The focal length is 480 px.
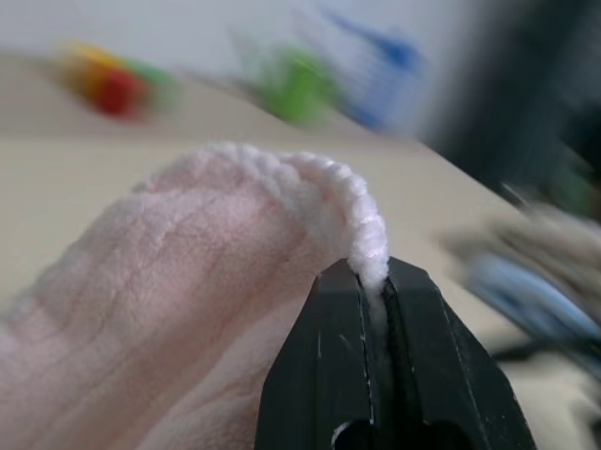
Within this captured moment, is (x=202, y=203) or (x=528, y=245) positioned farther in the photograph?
(x=528, y=245)

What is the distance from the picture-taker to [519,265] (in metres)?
0.446

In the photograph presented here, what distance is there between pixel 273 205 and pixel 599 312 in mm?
389

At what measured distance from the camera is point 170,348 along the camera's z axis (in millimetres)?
120

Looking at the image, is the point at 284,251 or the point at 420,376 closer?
the point at 420,376

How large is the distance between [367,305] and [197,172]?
76 mm

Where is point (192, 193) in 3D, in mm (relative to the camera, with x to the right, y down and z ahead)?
(-29, -9, 133)

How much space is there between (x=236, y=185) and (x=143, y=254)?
30mm

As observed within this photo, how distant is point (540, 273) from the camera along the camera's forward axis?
434 millimetres

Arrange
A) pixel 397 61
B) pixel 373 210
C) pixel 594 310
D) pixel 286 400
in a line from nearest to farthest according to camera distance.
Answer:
pixel 286 400 → pixel 373 210 → pixel 594 310 → pixel 397 61

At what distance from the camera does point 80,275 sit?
13.5cm

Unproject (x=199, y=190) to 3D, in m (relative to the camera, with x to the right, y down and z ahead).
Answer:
(-0.027, -0.009, 0.133)

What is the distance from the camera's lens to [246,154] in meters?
0.134

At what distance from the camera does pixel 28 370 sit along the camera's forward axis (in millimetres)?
131

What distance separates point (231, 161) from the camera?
0.134m

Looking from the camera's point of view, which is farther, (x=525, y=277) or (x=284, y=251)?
(x=525, y=277)

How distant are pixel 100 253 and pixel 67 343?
2.6 cm

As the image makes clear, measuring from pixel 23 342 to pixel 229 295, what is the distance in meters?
0.064

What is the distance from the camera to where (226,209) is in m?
0.126

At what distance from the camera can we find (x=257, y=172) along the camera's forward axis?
12.9 cm

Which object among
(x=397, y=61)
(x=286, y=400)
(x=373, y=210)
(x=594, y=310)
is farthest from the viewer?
(x=397, y=61)

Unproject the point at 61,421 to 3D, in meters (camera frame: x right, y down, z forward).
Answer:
(-0.060, 0.050, 0.122)
